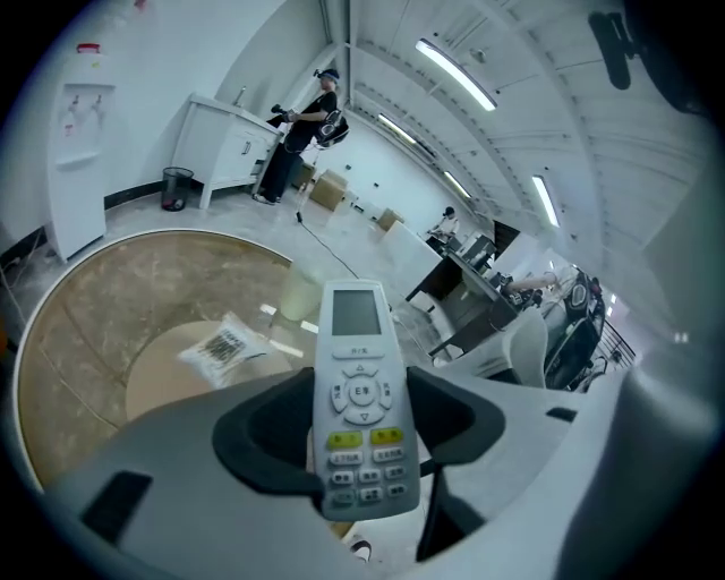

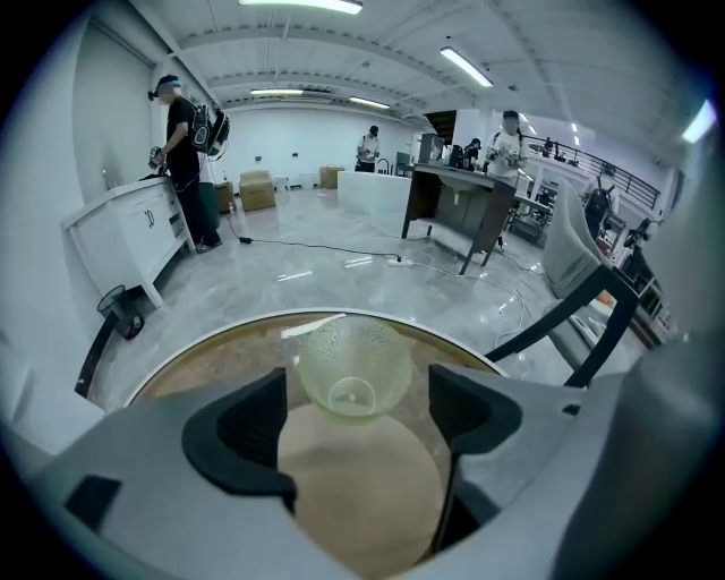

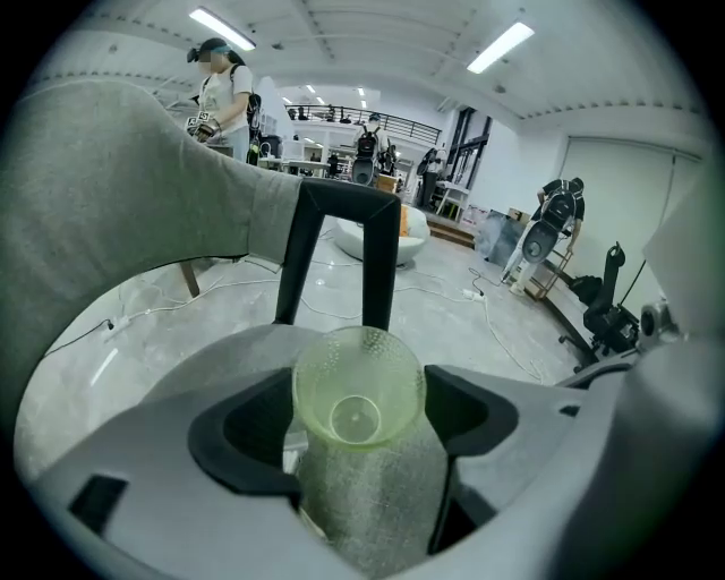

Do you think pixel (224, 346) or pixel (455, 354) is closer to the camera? pixel (224, 346)
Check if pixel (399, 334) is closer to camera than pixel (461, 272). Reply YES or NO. YES
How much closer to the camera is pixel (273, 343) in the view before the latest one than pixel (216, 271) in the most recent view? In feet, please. 2.3 feet
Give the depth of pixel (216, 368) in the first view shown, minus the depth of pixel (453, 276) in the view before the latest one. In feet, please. -3.6 feet
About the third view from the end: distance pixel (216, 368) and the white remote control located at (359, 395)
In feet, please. 0.6 feet
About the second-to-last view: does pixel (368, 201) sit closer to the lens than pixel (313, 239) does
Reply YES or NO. NO
